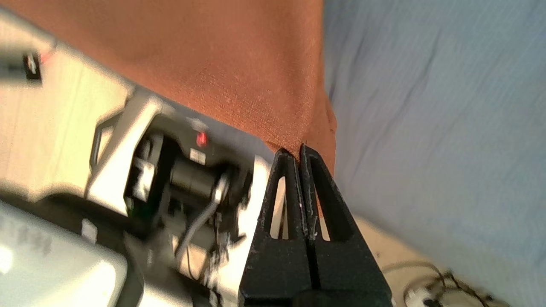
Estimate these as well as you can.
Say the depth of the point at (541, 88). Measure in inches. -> 8.7 inches
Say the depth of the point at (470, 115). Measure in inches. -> 9.0 inches
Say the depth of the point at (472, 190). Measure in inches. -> 9.8 inches
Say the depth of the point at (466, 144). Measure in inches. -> 9.3 inches
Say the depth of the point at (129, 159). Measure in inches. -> 30.4 inches
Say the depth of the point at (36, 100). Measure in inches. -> 44.2 inches
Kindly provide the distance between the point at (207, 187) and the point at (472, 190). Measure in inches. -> 26.5 inches
